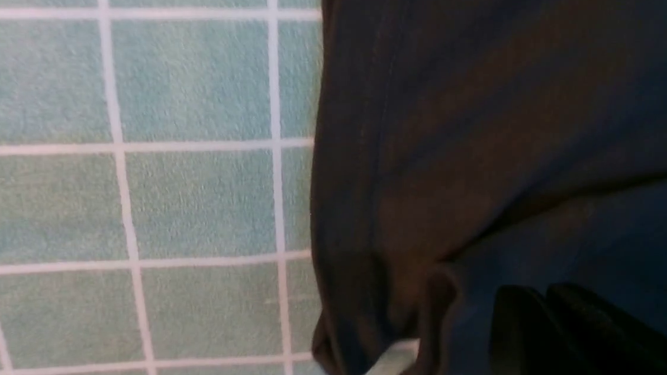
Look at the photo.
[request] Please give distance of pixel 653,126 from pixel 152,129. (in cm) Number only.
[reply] 16.3
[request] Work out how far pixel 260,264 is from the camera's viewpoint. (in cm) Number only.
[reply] 18.3
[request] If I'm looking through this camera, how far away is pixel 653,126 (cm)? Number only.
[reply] 17.9
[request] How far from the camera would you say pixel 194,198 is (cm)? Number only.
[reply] 17.3
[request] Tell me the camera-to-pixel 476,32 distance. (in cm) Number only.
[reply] 16.5
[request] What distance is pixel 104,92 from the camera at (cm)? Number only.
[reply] 16.2
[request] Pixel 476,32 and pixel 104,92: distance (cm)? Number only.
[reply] 11.4
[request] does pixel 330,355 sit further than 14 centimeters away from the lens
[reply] Yes
